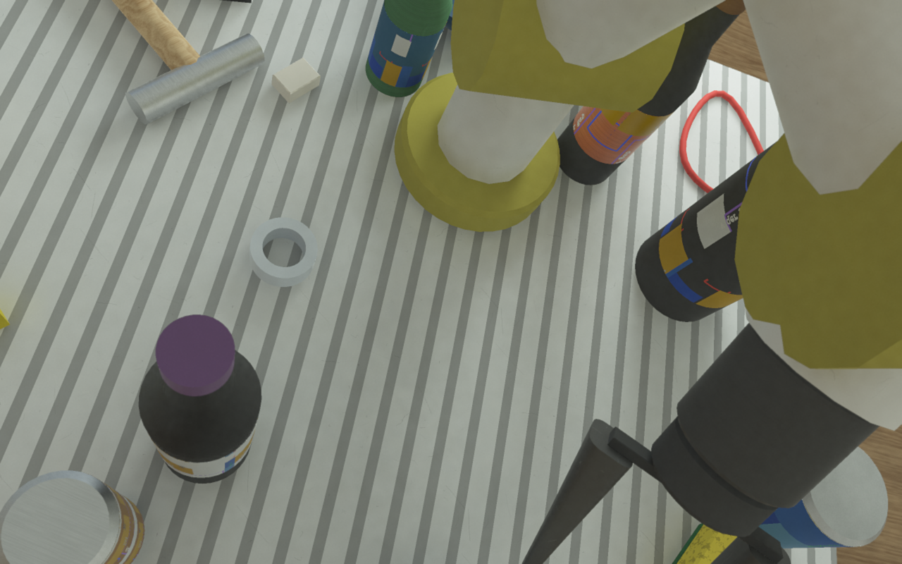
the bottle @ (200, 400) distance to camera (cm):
30.6
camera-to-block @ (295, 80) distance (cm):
59.5
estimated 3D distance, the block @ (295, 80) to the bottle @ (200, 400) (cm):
36.4
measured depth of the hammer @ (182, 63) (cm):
56.0
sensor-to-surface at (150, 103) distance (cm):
54.0
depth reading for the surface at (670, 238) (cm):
59.6
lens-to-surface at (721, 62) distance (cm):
188.6
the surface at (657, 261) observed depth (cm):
61.1
